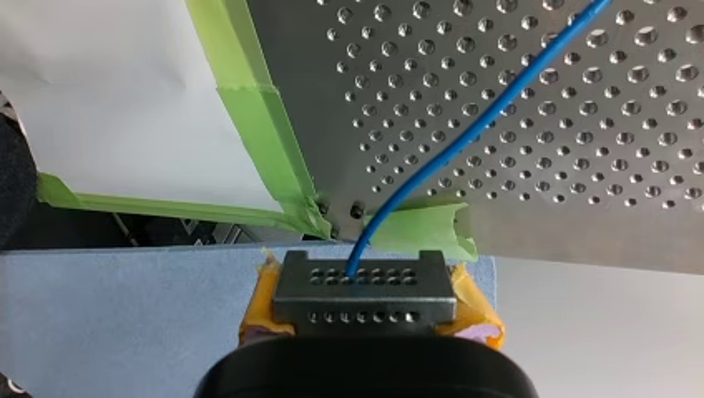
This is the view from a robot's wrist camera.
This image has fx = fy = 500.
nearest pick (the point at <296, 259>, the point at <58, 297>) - the point at <296, 259>
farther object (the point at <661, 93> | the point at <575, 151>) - the point at <575, 151>
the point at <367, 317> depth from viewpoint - 0.110 m
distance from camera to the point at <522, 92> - 0.267 m
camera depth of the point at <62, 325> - 0.536 m
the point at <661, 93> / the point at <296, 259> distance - 0.218 m
